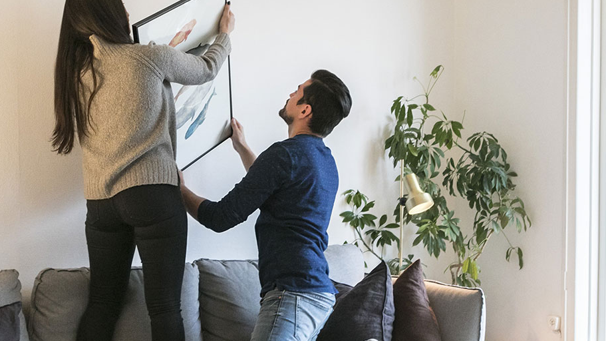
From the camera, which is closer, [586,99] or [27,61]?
[27,61]

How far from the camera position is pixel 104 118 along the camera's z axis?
2614mm

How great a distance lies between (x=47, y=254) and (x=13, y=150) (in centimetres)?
40

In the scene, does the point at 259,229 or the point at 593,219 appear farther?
the point at 593,219

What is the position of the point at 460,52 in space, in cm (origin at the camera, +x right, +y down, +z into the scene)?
(85, -64, 448)

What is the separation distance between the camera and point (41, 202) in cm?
301

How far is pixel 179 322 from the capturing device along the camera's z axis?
2.70 meters

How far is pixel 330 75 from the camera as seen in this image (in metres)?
2.82

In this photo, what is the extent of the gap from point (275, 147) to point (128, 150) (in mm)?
470

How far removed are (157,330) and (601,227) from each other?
2.41 m

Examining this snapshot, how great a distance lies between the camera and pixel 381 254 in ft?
13.7

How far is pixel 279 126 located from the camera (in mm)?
3680

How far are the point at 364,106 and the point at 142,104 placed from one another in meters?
1.66

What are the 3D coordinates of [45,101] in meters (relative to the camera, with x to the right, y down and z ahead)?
(-0.94, -0.25, 3.01)

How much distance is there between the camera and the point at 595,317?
4085mm

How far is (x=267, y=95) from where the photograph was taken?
364cm

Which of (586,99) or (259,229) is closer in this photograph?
(259,229)

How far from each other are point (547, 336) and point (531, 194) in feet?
2.33

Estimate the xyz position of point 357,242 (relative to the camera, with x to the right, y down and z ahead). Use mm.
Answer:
(264, 346, 4020)

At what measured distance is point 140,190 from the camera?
262 cm

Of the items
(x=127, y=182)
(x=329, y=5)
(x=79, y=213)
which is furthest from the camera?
(x=329, y=5)

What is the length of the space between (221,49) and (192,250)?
2.86 feet

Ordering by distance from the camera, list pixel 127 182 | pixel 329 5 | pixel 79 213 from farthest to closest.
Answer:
pixel 329 5, pixel 79 213, pixel 127 182
